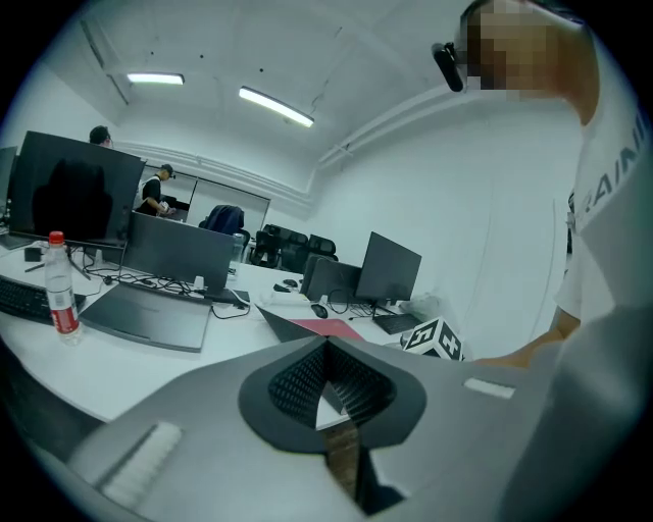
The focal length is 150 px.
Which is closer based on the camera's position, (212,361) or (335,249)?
(212,361)

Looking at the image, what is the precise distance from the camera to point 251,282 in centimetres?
83.7

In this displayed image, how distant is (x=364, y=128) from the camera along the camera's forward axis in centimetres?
174.8

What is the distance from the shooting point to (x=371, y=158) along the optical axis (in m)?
2.29

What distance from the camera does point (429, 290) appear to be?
118.1 cm

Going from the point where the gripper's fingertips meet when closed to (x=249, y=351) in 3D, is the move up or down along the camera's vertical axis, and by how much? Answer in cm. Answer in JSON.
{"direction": "down", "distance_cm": 19.6}

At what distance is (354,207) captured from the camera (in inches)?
95.23

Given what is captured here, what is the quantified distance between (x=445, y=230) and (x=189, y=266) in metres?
1.77

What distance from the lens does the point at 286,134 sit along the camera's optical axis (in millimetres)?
2906

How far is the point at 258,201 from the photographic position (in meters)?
3.45

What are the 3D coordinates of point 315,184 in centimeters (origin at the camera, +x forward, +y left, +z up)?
(367.5, 23.7, 192.7)

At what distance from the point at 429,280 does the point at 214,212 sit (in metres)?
2.05

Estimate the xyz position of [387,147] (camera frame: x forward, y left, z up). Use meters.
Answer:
(2.004, -0.974, 1.768)

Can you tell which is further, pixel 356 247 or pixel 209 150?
pixel 209 150

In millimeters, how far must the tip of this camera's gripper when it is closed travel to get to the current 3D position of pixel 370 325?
731

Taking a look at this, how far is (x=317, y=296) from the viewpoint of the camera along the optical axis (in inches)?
32.61

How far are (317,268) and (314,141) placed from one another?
3.52 metres

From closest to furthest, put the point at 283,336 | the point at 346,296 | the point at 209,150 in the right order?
the point at 283,336 → the point at 346,296 → the point at 209,150

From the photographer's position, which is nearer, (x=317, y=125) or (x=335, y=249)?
(x=335, y=249)

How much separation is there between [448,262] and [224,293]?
5.060ft

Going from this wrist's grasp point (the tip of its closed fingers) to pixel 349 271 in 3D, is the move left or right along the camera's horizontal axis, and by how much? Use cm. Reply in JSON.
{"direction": "right", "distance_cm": 13.2}

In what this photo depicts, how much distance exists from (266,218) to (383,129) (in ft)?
9.82

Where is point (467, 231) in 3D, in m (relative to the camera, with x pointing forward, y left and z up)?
(0.979, -1.162, 0.226)

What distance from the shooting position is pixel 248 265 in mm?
1196

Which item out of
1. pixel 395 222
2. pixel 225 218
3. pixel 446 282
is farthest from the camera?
pixel 395 222

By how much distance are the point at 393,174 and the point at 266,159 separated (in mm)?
2762

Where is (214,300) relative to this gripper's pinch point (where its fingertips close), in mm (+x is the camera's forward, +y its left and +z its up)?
(403, 436, -105)
